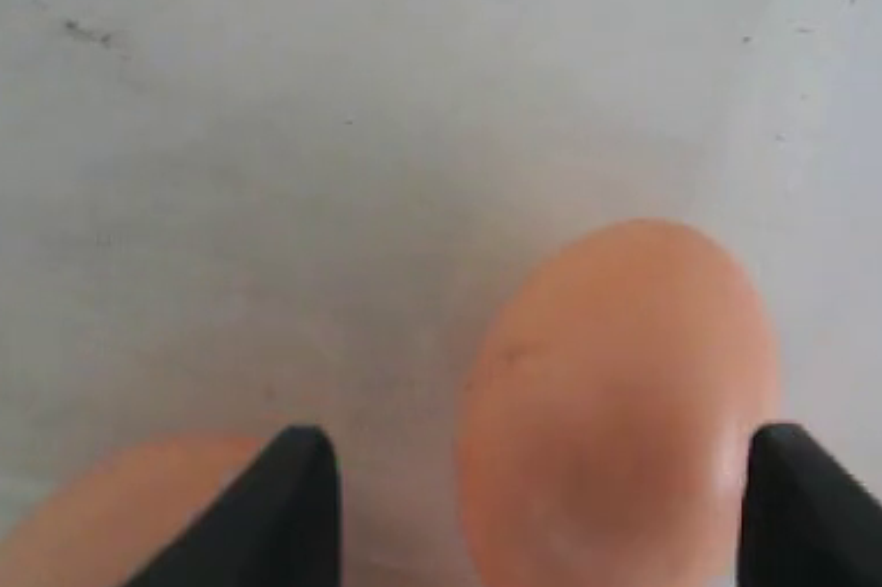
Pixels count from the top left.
The brown egg at <625, 380>: nearer than 0.05 meters to the end effector's fingertips? Reply YES or NO.
YES.
